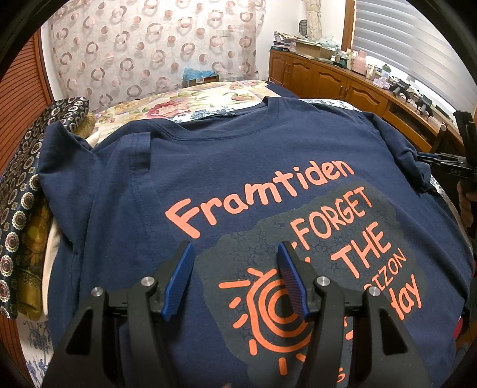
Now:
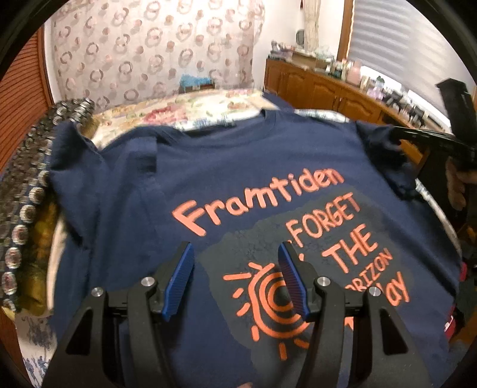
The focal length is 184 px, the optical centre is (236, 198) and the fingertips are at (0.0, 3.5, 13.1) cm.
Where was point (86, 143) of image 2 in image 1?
[77, 142]
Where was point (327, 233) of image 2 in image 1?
[337, 233]
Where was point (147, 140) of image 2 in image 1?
[141, 135]
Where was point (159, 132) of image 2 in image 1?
[154, 126]
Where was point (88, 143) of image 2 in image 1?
[81, 143]
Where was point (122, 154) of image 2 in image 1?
[114, 152]
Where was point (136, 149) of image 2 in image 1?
[129, 146]
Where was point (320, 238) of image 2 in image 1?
[329, 239]
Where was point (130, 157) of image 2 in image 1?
[123, 154]
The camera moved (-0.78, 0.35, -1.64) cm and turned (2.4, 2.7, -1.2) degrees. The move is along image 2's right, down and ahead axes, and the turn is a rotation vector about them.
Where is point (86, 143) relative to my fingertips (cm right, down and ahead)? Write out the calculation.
Same point in image 1: (77, 142)
Lens distortion: too large to triangulate
Depth ≈ 14.3 cm
Right of the camera ≈ -16.4 cm
Down from the camera ≈ -6.0 cm
From the fingertips = (right, down, depth) − fingertips = (-16.4, -6.0, 14.3) − (0.0, 3.5, 13.1) = (-16.4, -9.5, 1.2) cm
If I closed now, would that point be between the fingertips? no
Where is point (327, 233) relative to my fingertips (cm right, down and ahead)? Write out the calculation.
Same point in image 1: (337, 233)
Lens distortion: too large to triangulate
Depth ≈ 14.8 cm
Right of the camera ≈ 8.2 cm
Down from the camera ≈ 3.2 cm
From the fingertips = (right, down, depth) − fingertips = (8.2, 3.2, 14.8) − (0.0, 3.5, 13.1) = (8.2, -0.3, 1.7) cm
If I closed now, would that point be between the fingertips? no
